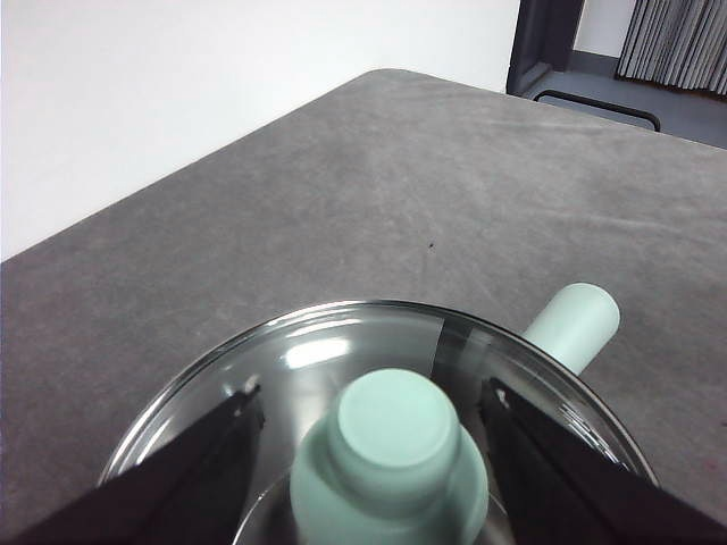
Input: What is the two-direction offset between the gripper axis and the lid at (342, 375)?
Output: To line the gripper up with the lid at (342, 375) in its own frame, it should move 13 millimeters left and 37 millimeters down.
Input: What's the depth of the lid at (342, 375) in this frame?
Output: In this image, the depth of the lid at (342, 375) is roughly 202 millimeters.
